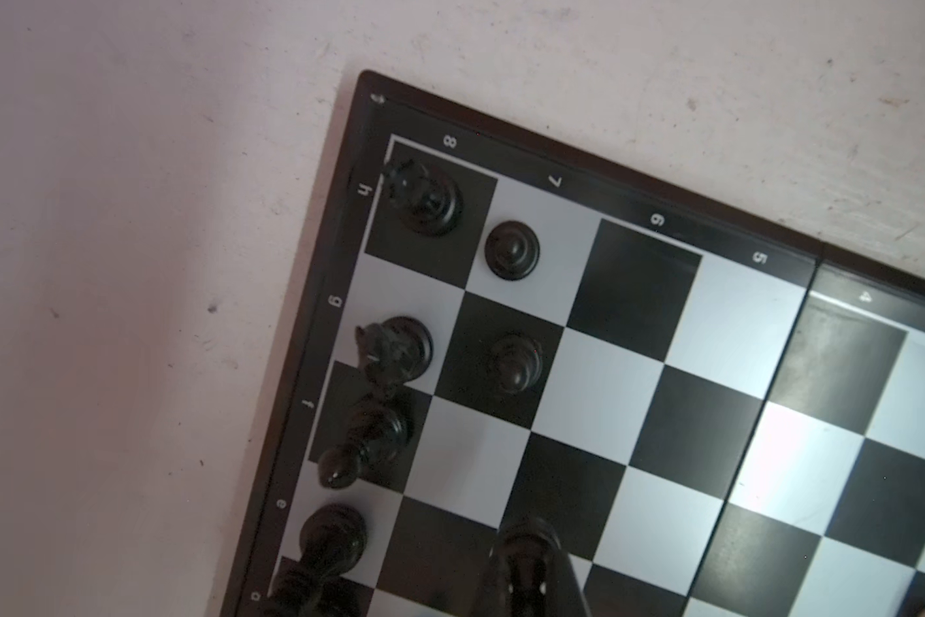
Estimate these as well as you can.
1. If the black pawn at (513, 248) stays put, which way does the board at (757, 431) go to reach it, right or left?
left
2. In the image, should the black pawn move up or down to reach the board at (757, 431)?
down
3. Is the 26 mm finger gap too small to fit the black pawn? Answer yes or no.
No.
